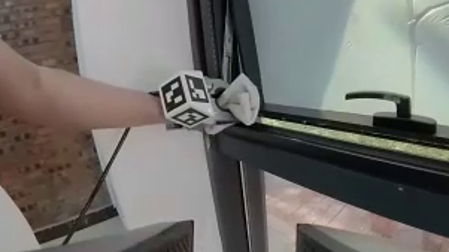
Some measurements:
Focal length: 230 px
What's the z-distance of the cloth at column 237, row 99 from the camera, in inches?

18.2 in

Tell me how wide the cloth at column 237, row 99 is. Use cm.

9.1 cm

